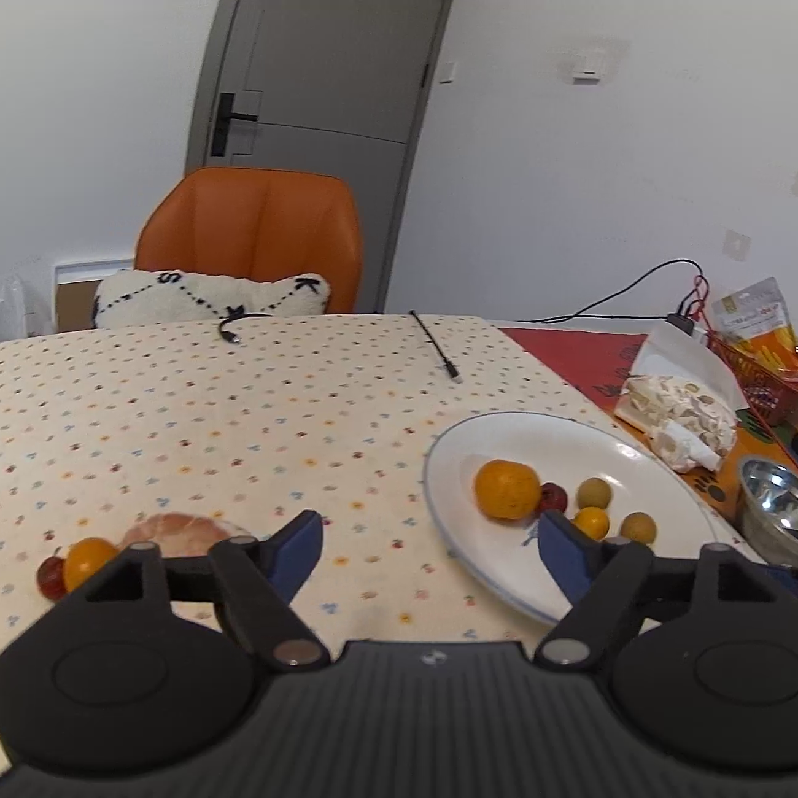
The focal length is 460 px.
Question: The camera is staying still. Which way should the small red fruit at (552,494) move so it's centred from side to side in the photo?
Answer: left

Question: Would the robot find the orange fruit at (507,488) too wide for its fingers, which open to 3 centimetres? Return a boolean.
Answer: true

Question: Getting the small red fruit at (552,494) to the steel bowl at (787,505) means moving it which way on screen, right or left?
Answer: right

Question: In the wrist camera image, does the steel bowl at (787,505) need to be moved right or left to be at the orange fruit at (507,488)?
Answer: left

